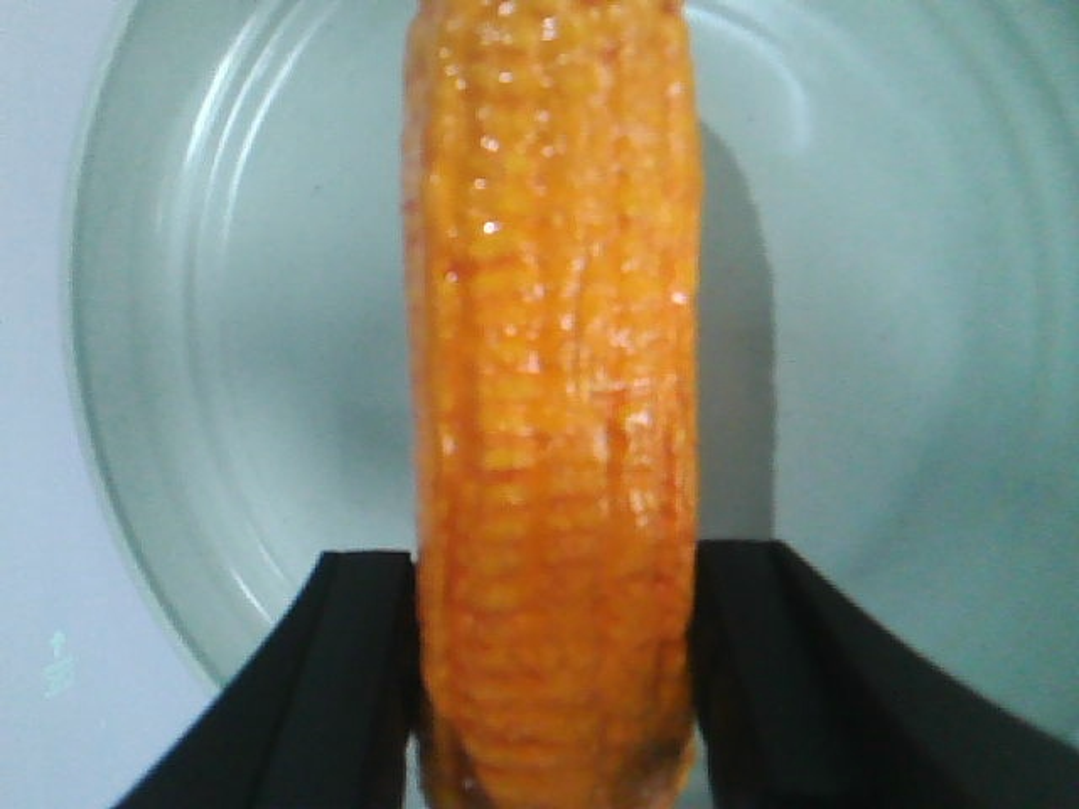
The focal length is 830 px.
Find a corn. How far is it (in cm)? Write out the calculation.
Position in the image: (552, 160)
Edge pixels: (415, 404), (695, 404)
Size in pixels = 695 - 415 = 280 px
Actual size ≈ 3.7 cm
Depth = focal length * actual size / size in pixels = 830 * 3.7 / 280 = 11.0 cm
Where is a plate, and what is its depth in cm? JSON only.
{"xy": [889, 287], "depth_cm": 14.0}
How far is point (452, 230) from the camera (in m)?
0.102
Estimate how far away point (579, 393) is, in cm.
10.1
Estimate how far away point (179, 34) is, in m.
0.162
